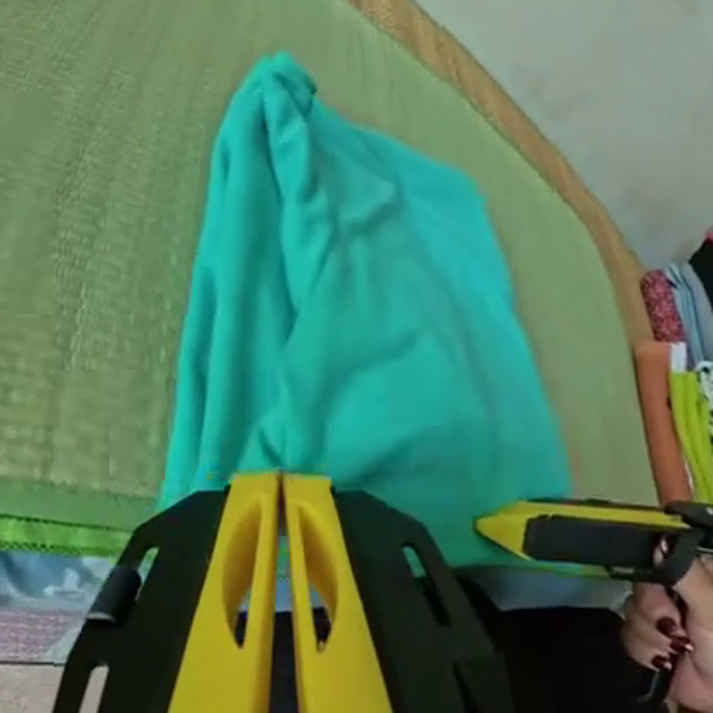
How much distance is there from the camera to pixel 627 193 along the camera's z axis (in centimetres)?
188.3

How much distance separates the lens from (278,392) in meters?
0.335

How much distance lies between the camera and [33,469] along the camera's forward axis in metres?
0.232

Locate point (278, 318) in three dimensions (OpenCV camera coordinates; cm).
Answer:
(-5.8, -3.0, 37.0)

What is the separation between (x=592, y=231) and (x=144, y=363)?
1.609m

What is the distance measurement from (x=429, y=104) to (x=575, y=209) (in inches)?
30.29

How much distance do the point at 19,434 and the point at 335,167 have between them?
0.407m

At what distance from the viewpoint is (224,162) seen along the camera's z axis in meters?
0.430

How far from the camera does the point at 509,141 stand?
1.242 metres

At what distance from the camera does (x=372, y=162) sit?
1.899 ft

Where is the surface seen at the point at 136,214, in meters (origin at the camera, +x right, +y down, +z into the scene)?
(-0.171, -0.123, 0.371)

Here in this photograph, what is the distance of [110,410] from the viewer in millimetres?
282

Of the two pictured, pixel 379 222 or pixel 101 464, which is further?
pixel 379 222

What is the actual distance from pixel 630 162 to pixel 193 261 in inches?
76.48

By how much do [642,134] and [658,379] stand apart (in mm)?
1002

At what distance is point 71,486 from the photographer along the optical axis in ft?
0.797

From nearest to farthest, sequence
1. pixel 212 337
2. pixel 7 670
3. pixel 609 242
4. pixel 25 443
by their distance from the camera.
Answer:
pixel 25 443 < pixel 212 337 < pixel 7 670 < pixel 609 242

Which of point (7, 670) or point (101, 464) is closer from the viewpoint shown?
point (101, 464)

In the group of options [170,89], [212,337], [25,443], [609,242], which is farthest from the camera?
[609,242]

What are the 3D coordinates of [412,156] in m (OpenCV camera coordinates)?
(0.081, -0.279, 0.672)

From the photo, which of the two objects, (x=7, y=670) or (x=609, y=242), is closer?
(x=7, y=670)

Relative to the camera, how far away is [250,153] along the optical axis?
1.411 ft

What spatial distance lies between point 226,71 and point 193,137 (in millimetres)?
160
